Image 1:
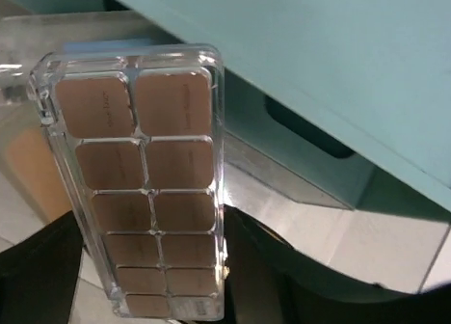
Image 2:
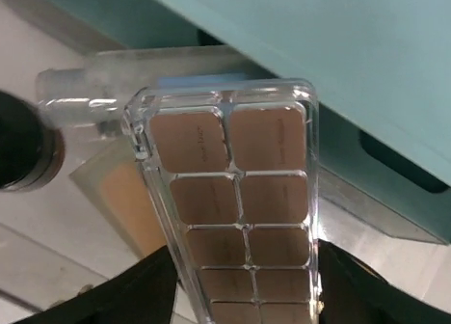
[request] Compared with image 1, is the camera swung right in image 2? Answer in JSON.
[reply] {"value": "no"}
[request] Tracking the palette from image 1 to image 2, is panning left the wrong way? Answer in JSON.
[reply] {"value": "yes"}
